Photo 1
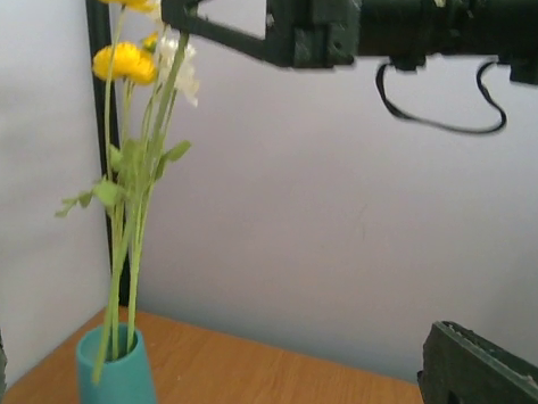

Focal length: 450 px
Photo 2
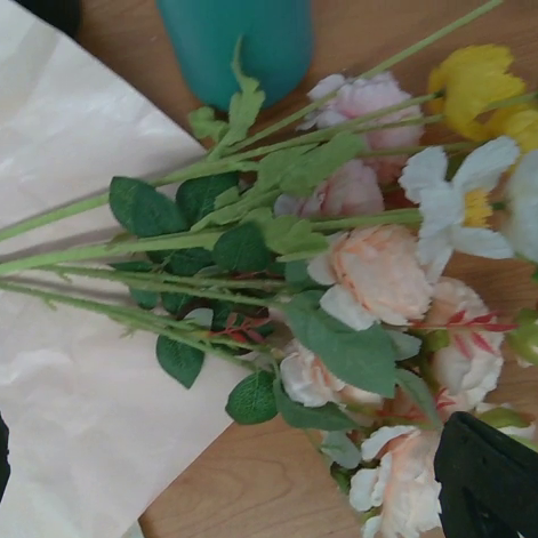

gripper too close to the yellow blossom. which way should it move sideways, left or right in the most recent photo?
Left.
